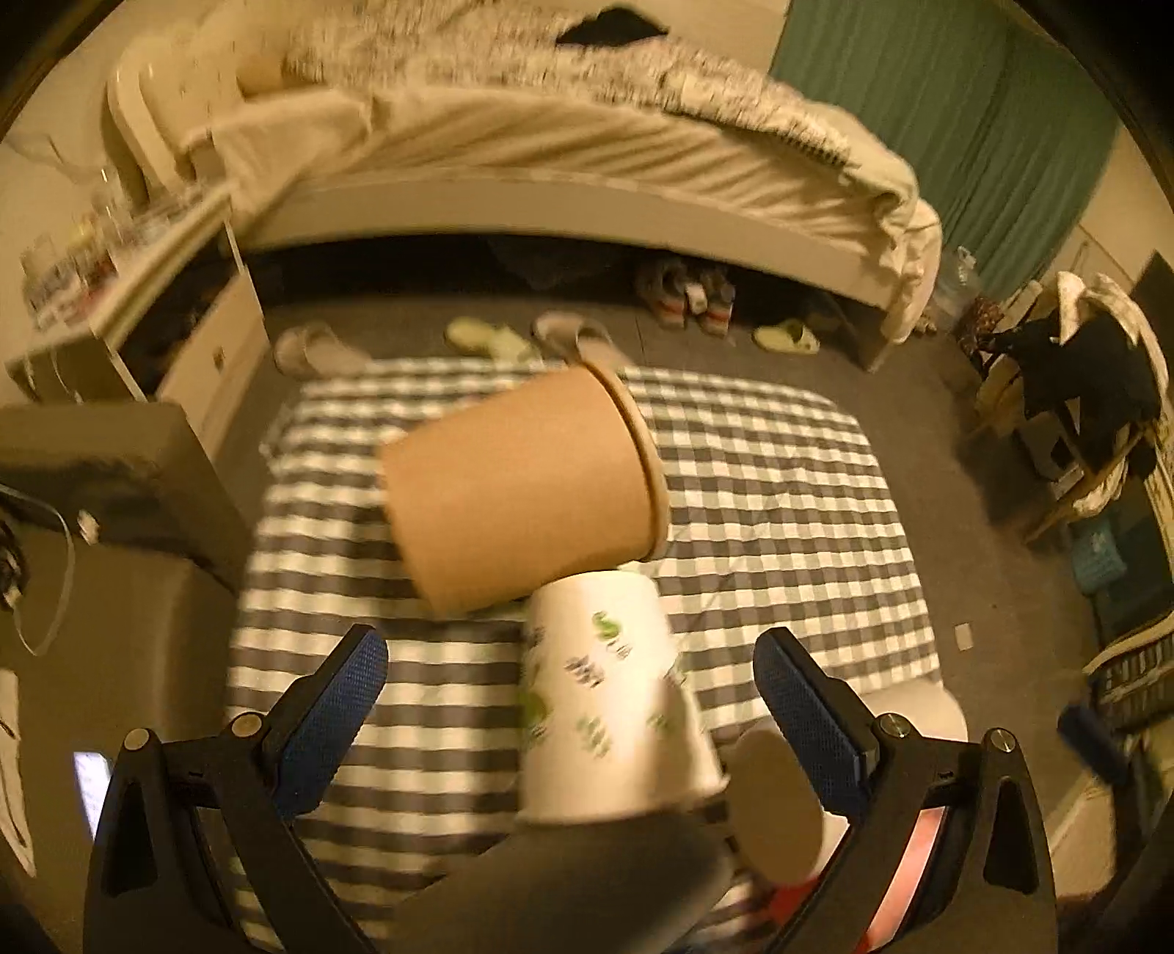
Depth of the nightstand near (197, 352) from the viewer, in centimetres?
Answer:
62.6 cm
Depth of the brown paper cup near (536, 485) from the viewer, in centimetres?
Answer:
14.1 cm
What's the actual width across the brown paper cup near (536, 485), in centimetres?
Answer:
8.8 cm
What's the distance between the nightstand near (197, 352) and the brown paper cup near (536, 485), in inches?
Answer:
36.2 in
